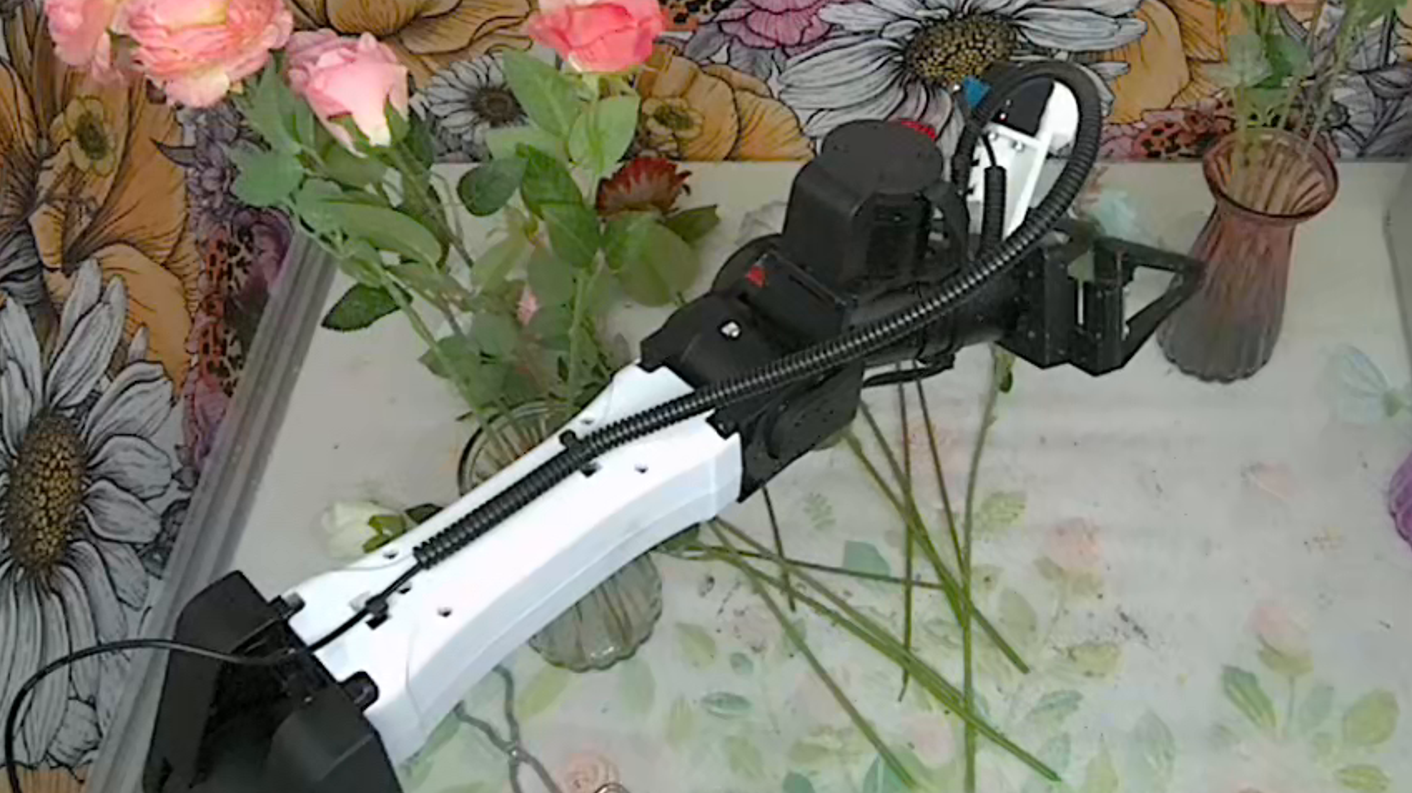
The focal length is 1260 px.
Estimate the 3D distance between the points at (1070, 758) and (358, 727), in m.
0.576
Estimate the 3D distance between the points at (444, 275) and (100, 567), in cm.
43.9
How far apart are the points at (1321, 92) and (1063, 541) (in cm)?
53.0
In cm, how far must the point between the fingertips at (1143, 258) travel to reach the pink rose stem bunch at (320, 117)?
45.0
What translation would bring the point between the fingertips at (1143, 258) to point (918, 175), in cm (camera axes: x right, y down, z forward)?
-13.1, -3.4, -14.7
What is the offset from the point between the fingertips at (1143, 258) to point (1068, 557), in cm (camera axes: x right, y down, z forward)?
-0.1, 22.5, 26.6
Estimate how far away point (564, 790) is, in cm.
86.0
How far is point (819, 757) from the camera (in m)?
0.876
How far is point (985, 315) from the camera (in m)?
0.634
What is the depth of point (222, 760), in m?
0.470
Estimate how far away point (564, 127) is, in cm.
75.7
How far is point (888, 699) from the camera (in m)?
0.903
